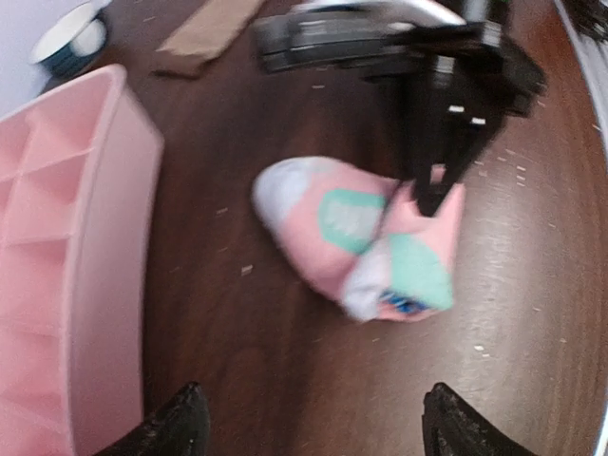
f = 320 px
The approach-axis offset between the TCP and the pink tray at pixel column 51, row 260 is 117 millimetres.
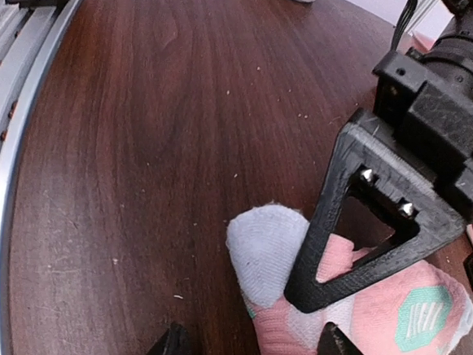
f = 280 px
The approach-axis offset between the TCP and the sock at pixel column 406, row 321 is 29 millimetres.
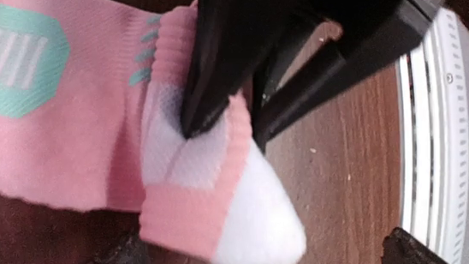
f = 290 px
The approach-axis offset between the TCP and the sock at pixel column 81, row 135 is 15 millimetres.
